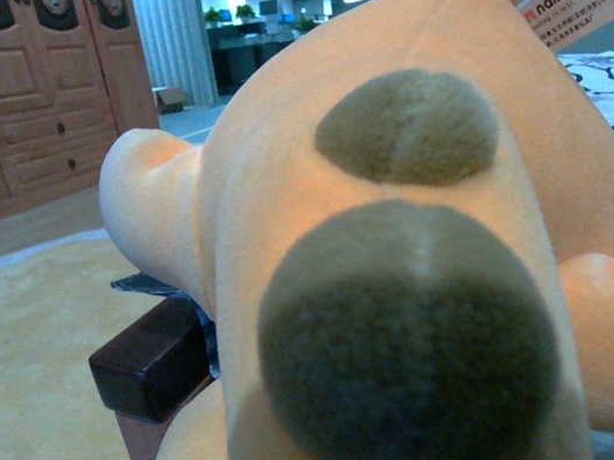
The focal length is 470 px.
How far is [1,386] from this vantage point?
1053mm

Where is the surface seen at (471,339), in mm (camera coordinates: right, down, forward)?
(39, 26, 108)

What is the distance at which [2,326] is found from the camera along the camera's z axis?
1326 mm

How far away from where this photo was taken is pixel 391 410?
4.06 inches

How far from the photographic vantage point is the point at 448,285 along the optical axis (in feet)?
0.36

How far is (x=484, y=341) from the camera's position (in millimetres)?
109

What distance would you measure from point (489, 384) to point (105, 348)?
0.25 metres

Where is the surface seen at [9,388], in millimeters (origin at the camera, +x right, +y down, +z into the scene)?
(-670, 359, 1045)

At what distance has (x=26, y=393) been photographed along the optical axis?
102.0 centimetres

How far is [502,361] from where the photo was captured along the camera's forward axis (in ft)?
0.36

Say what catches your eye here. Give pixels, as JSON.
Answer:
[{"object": "orange plush", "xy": [412, 321]}]

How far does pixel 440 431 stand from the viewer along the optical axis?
103mm
